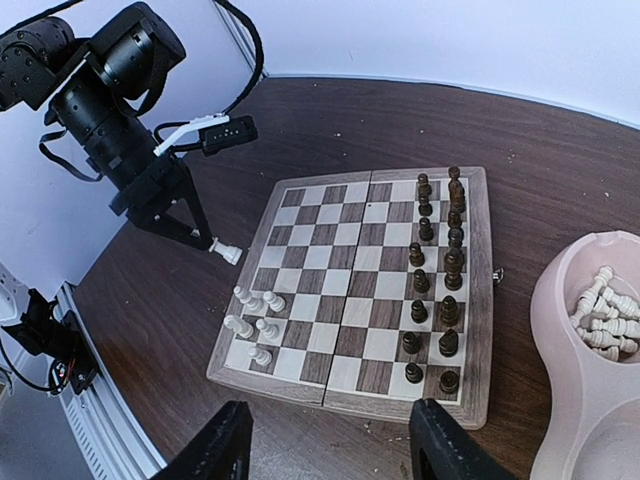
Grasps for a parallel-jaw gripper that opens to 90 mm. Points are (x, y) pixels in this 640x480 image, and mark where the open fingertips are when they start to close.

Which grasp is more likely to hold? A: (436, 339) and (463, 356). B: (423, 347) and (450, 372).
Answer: A

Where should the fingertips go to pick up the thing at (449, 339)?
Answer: [[437, 335], [462, 362]]

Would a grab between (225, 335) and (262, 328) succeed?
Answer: Yes

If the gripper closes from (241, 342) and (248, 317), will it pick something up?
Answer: Yes

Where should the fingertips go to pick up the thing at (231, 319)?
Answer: [[239, 308], [247, 352]]

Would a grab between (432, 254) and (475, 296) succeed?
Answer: Yes

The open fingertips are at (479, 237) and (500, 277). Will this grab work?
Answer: No

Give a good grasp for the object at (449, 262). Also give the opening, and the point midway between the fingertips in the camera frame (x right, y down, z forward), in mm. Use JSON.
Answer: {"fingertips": [[439, 296], [466, 250]], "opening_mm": 53, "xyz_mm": [117, 32, 292]}

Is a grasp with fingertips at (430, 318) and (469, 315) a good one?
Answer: Yes

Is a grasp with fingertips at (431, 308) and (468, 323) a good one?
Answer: Yes

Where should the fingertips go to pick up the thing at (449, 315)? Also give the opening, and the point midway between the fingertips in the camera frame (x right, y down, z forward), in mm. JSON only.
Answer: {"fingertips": [[430, 318], [469, 314]], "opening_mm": 35, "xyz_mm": [109, 69, 278]}

